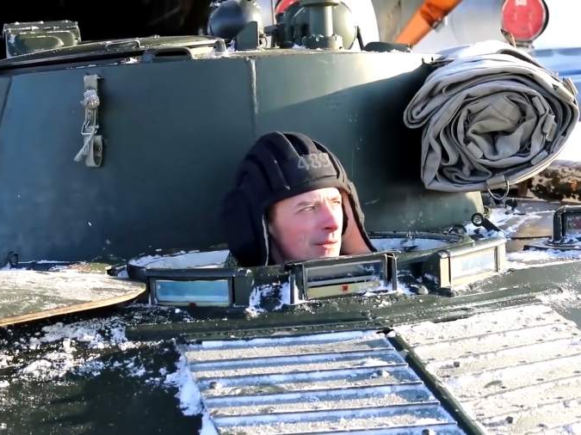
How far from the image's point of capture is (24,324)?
2.36 metres

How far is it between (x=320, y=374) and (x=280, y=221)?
0.73m

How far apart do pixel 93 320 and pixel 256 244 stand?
512 millimetres

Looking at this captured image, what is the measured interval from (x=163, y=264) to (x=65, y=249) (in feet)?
1.13

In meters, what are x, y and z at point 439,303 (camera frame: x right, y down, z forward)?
(0.40, 0.23, 2.37)

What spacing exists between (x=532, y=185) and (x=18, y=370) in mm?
3930

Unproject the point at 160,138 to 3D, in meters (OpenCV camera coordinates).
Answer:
(-0.42, -0.25, 2.82)

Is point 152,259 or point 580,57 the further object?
point 580,57

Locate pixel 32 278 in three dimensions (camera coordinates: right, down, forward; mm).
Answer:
(-698, 164, 2366)

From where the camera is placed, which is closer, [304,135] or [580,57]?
[304,135]

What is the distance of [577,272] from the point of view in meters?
2.79

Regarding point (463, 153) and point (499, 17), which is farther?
point (499, 17)

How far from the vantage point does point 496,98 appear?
3.01 m

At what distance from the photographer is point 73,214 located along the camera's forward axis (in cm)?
283

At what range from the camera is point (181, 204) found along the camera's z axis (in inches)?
111

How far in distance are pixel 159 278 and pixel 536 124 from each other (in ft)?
4.91

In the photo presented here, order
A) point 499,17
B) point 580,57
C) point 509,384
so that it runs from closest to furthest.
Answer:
point 509,384, point 499,17, point 580,57

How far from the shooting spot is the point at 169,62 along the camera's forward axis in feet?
9.26

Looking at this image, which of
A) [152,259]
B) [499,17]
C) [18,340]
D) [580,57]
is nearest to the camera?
[18,340]

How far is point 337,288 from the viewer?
2.35 metres

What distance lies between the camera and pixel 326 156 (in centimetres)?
263

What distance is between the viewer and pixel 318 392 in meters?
1.86

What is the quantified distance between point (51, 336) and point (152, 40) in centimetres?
126
